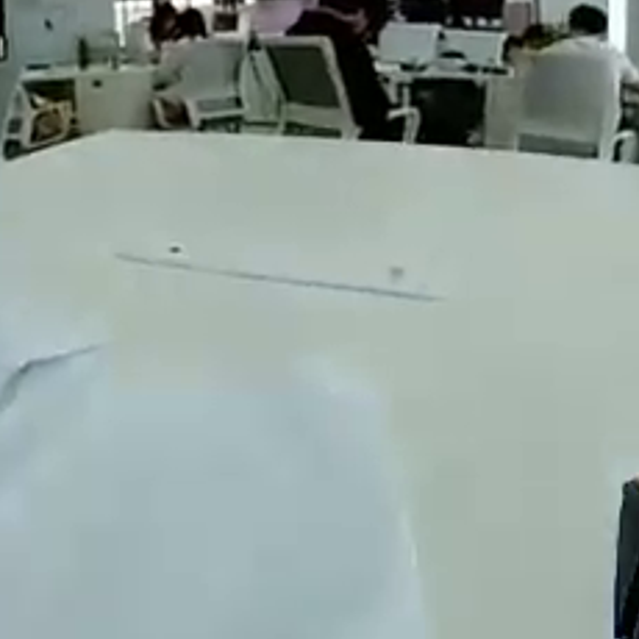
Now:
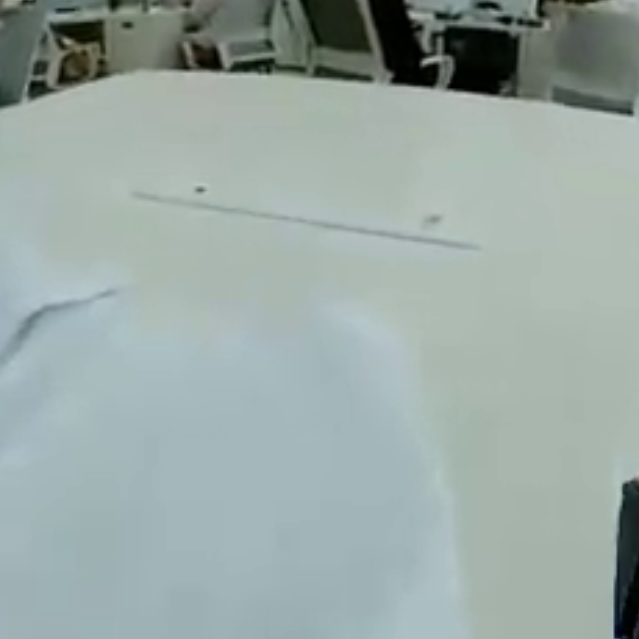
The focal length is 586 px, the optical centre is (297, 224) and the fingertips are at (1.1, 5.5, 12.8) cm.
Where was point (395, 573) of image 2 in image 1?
[367, 600]
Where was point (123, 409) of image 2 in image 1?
[107, 456]
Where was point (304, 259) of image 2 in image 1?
[276, 315]
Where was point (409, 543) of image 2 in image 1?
[379, 573]
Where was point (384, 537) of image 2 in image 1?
[355, 569]
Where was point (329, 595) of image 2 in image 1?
[303, 621]
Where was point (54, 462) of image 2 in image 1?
[43, 505]
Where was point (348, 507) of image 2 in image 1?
[320, 542]
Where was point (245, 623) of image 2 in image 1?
out of view
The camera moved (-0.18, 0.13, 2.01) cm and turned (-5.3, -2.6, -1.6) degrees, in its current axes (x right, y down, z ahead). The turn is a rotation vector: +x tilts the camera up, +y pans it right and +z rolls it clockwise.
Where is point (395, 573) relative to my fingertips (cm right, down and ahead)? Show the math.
Match in image 1: (367, 600)
Lens distortion: too large to triangulate
Depth ≈ 17.0 cm
Right of the camera ≈ 3.3 cm
Down from the camera ≈ 11.8 cm
From the fingertips = (right, down, depth) - fingertips = (3.3, 11.8, 17.0) - (1.1, 5.5, 12.8) = (2.2, 6.3, 4.2) cm
Between the fingers? no
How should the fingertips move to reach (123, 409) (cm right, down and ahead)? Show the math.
Match in image 1: (107, 456)
Lens distortion: too large to triangulate
Depth ≈ 24.7 cm
Right of the camera ≈ -7.9 cm
Down from the camera ≈ 8.4 cm
From the fingertips = (right, down, depth) - fingertips = (-7.9, 8.4, 24.7) - (1.1, 5.5, 12.8) = (-9.0, 2.9, 11.9) cm
Between the fingers? no
